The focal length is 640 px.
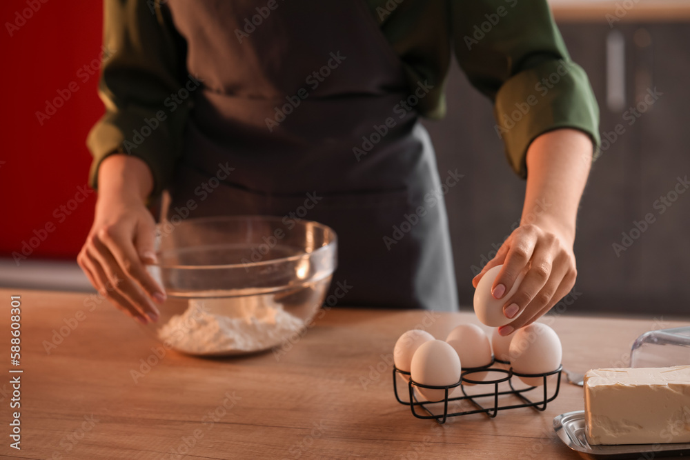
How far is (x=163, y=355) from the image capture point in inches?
36.8

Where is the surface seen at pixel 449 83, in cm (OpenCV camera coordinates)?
(45, -63, 276)

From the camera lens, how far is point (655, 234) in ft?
8.83

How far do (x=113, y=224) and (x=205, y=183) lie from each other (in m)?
0.31

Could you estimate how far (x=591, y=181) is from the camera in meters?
2.71

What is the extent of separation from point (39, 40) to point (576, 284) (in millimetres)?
2503

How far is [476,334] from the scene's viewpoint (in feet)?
2.44

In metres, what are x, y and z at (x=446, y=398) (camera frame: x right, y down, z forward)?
(0.11, 0.18, 0.68)

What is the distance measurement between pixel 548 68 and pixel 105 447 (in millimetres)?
804

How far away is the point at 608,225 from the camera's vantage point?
8.97 feet

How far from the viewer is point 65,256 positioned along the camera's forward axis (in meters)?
2.81

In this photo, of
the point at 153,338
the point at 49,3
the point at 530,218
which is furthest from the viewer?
the point at 49,3

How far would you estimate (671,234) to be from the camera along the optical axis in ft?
8.79

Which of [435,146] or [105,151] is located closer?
[105,151]

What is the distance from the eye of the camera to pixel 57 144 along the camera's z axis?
2.69m

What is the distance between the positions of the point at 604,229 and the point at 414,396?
224 centimetres

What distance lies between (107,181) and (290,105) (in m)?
0.35

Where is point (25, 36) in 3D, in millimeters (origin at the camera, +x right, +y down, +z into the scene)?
(-1320, -802, 2631)

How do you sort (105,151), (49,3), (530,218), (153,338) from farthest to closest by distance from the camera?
1. (49,3)
2. (105,151)
3. (153,338)
4. (530,218)

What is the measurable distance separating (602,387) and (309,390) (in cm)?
35

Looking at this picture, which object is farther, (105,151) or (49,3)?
(49,3)

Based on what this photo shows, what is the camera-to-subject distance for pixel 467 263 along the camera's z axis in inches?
113

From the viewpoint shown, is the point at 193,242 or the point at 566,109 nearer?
the point at 566,109
